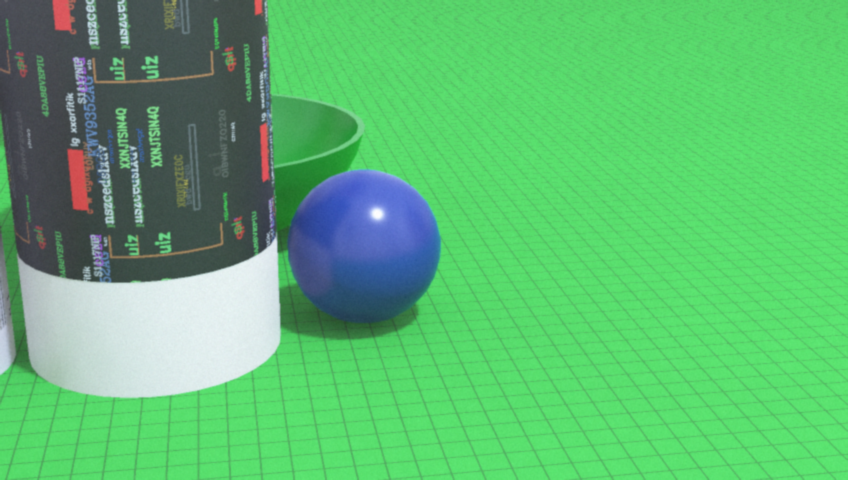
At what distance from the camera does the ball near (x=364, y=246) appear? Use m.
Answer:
0.409
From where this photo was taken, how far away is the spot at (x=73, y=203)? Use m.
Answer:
0.363
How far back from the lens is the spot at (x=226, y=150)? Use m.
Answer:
0.371
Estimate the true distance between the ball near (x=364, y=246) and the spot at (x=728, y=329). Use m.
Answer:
0.140
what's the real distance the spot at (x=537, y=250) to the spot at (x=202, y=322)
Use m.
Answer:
0.183
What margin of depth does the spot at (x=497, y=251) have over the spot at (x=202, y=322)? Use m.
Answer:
0.133
